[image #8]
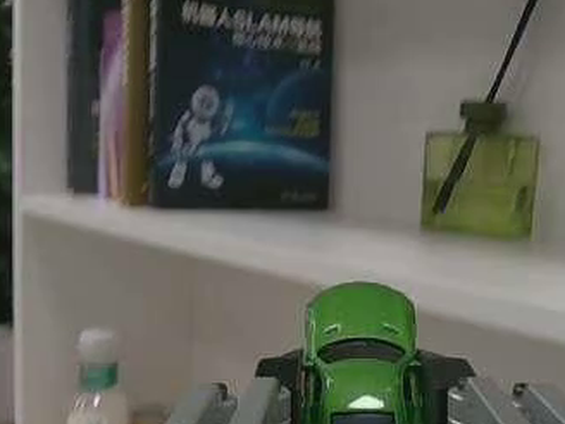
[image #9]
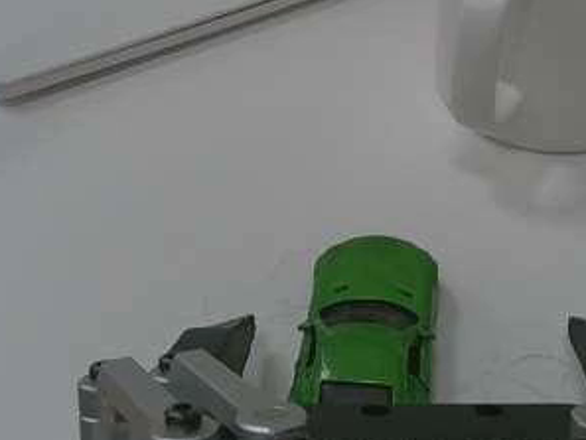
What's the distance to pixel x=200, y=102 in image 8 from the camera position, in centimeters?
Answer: 67.0 centimetres.
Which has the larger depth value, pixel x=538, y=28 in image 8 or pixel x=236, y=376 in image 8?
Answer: Pixel x=236, y=376 in image 8.
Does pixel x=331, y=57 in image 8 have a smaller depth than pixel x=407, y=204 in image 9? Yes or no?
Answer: No.
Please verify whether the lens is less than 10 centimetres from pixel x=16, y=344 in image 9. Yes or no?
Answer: No.
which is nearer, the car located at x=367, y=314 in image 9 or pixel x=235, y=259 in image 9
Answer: The car located at x=367, y=314 in image 9.
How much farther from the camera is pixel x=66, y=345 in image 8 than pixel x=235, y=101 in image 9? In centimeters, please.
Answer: 49.7 centimetres.
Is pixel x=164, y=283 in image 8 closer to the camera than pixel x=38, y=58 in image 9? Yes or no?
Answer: No.
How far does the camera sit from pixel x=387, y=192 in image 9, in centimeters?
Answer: 27.4 centimetres.
